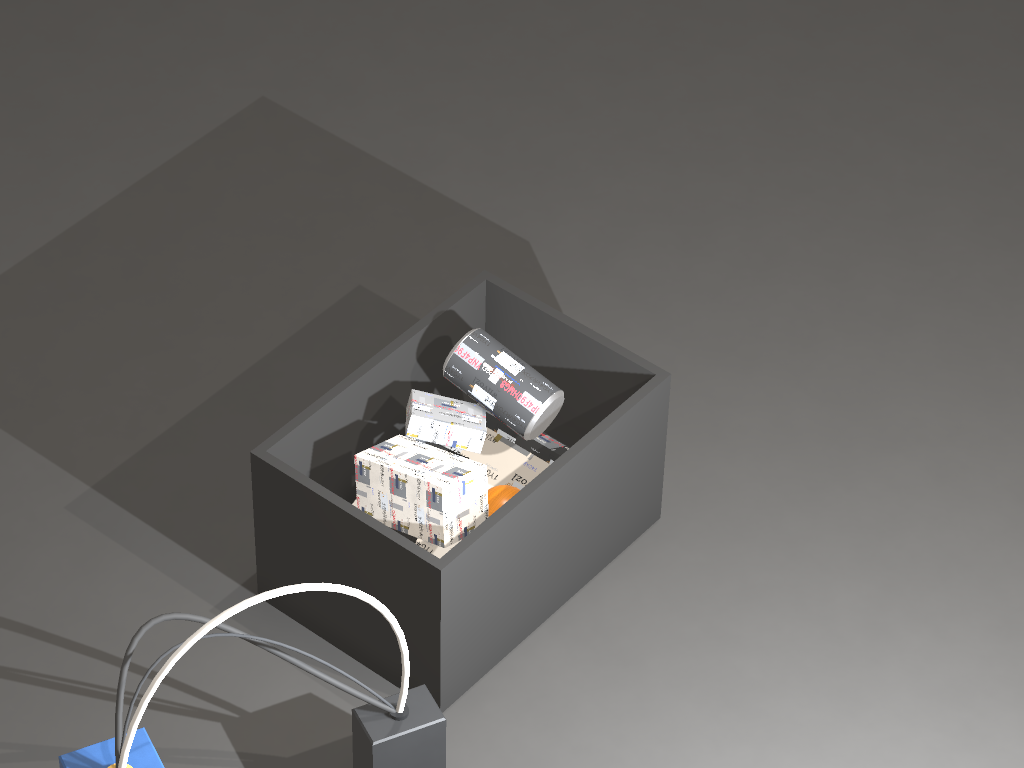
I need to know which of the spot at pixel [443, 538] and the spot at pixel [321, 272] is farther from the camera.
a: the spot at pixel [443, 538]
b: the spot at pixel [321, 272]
b
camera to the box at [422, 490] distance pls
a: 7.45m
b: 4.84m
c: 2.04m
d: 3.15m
d
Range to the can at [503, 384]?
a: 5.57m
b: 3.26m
b
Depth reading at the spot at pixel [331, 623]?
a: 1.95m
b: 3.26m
b
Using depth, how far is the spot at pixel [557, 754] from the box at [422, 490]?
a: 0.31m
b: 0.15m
a
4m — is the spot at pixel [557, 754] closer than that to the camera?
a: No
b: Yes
b
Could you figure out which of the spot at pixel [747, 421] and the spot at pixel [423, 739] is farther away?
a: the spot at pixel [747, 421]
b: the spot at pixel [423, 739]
a
